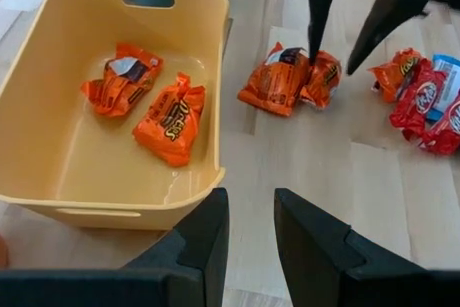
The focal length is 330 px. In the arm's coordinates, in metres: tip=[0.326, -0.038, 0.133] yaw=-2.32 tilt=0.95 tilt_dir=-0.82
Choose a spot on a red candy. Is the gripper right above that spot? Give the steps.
Red candy: pixel (443, 138)
Spot straight below the gripper: (221, 285)
Offset right in the image ~ 0.191 m
Offset up in the image ~ 0.116 m
Image right, in the arm's axes = (cos(yaw), sin(yaw)) = (cos(-2.32), sin(-2.32)) = (-0.681, -0.732)
Image up, in the arm's axes = (-sin(yaw), cos(yaw)) = (0.732, -0.681)
Move = offset right * image right + offset up * image up = 0.191 * (-0.681, -0.732) + 0.116 * (0.732, -0.681) = (-0.045, -0.219) m
Target = tip + move = (0.326, -0.038) + (-0.045, -0.219) = (0.281, -0.257) m
Distance to move = sqrt((-0.045)**2 + (-0.219)**2) = 0.224 m
Lined up (within 0.02 m)? 0.224 >= 0.02, so no
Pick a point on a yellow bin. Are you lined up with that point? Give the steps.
Yellow bin: pixel (58, 162)
Spot straight below the gripper: (221, 285)
Offset right in the image ~ -0.131 m
Offset up in the image ~ 0.088 m
Image right, in the arm's axes = (cos(yaw), sin(yaw)) = (cos(-2.32), sin(-2.32)) = (-0.681, -0.732)
Image up, in the arm's axes = (-sin(yaw), cos(yaw)) = (0.732, -0.681)
Move = offset right * image right + offset up * image up = -0.131 * (-0.681, -0.732) + 0.088 * (0.732, -0.681) = (0.154, 0.036) m
Target = tip + move = (0.326, -0.038) + (0.154, 0.036) = (0.480, -0.002) m
Distance to move = sqrt(0.154**2 + 0.036**2) = 0.158 m
Lined up (within 0.02 m)? 0.158 >= 0.02, so no
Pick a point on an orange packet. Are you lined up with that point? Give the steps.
Orange packet: pixel (165, 132)
Spot straight below the gripper: (221, 285)
Offset right in the image ~ -0.046 m
Offset up in the image ~ 0.107 m
Image right, in the arm's axes = (cos(yaw), sin(yaw)) = (cos(-2.32), sin(-2.32)) = (-0.681, -0.732)
Image up, in the arm's axes = (-sin(yaw), cos(yaw)) = (0.732, -0.681)
Move = offset right * image right + offset up * image up = -0.046 * (-0.681, -0.732) + 0.107 * (0.732, -0.681) = (0.110, -0.039) m
Target = tip + move = (0.326, -0.038) + (0.110, -0.039) = (0.436, -0.077) m
Distance to move = sqrt(0.110**2 + (-0.039)**2) = 0.117 m
Lined up (within 0.02 m)? 0.117 >= 0.02, so no
